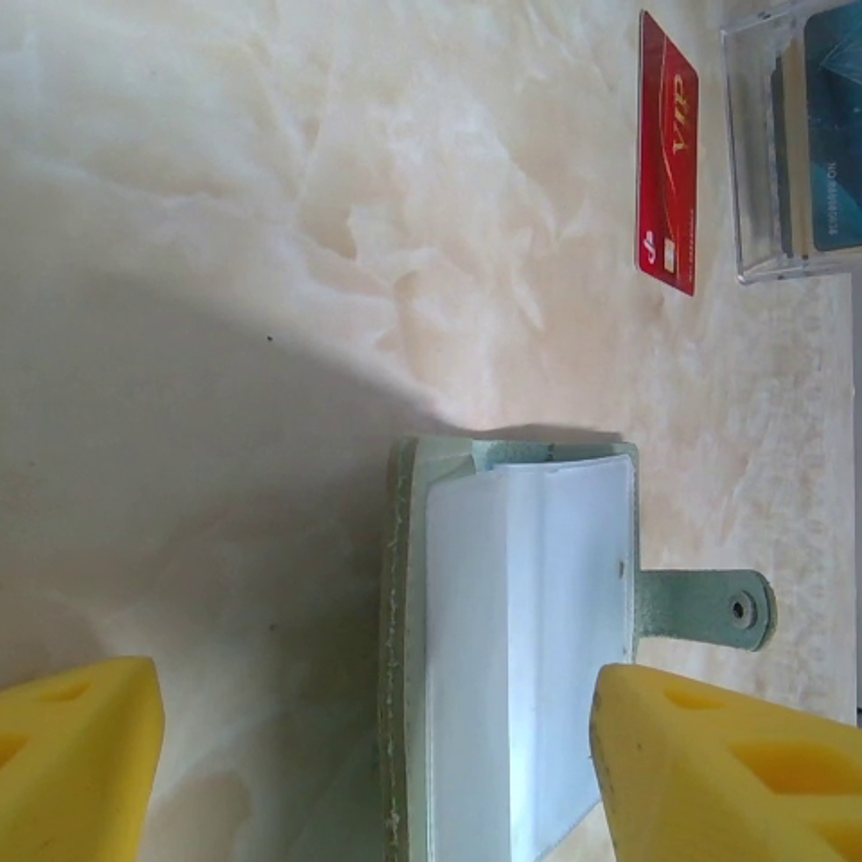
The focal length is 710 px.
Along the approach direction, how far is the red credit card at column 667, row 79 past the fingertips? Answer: roughly 20.6 centimetres
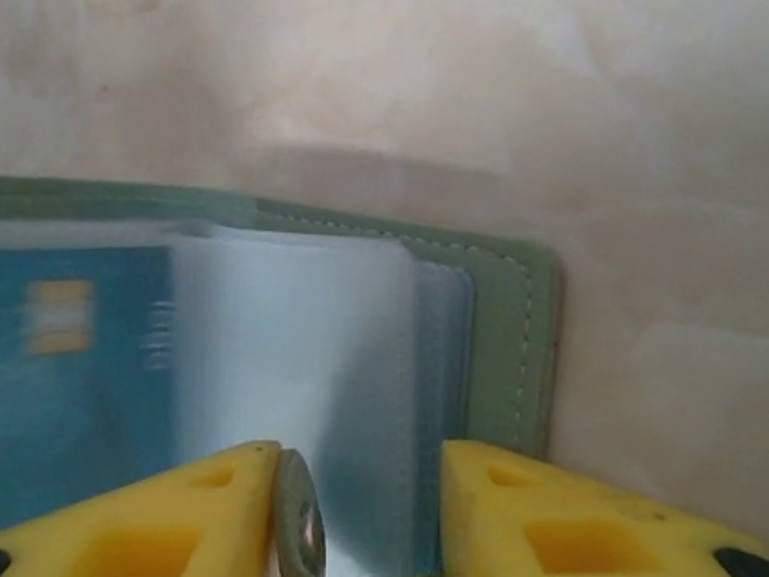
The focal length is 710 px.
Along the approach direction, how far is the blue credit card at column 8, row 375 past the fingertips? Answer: roughly 1.2 centimetres
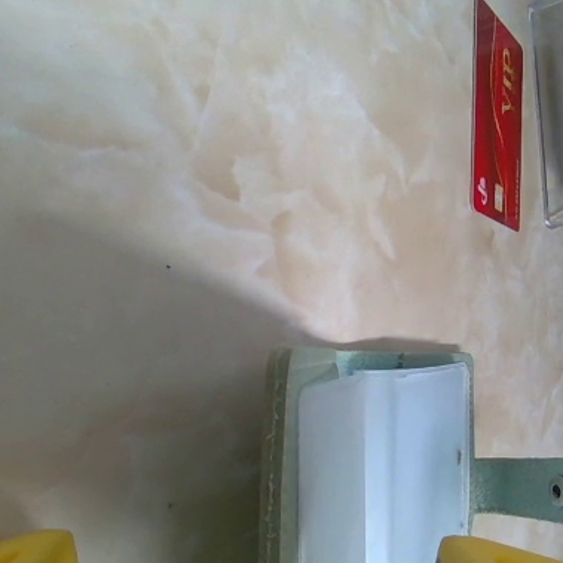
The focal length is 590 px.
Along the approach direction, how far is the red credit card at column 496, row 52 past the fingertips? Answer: roughly 20.5 centimetres
